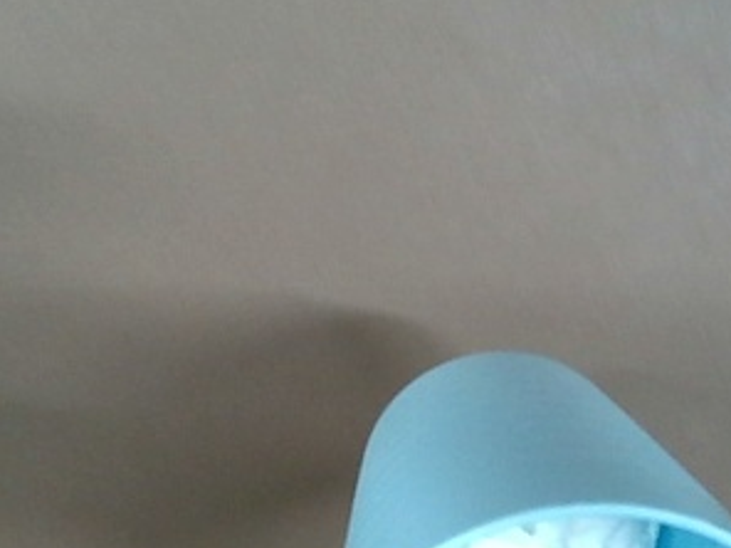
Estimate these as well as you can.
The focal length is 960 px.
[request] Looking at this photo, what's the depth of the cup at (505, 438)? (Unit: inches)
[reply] The depth is 6.0 inches.
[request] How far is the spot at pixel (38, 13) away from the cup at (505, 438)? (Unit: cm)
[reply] My estimate is 15.5 centimetres.
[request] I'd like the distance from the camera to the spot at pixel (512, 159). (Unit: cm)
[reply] Estimated at 24.5 centimetres.
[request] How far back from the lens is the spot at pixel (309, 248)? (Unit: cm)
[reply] About 24.5 centimetres from the camera.
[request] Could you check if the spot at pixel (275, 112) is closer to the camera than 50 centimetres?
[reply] yes
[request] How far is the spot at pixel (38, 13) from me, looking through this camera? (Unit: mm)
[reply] Looks like 232 millimetres.
